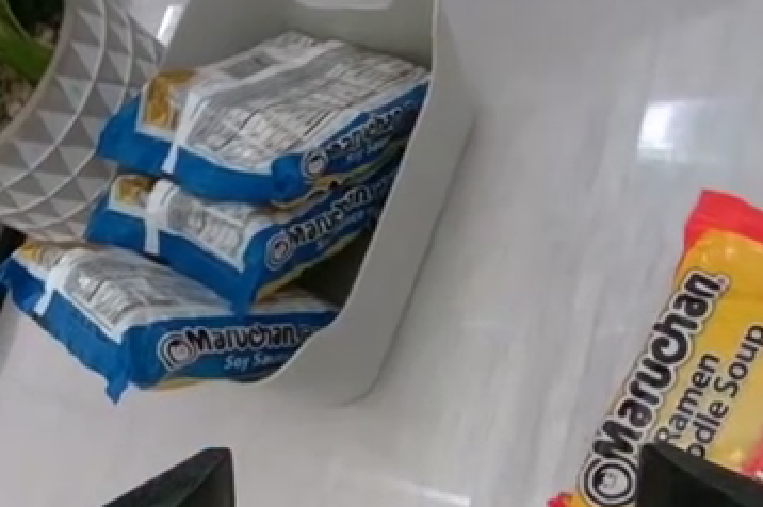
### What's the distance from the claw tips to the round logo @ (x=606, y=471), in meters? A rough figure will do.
approximately 0.16 m

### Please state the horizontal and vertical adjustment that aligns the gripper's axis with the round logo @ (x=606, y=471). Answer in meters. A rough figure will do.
right 0.07 m; down 0.07 m

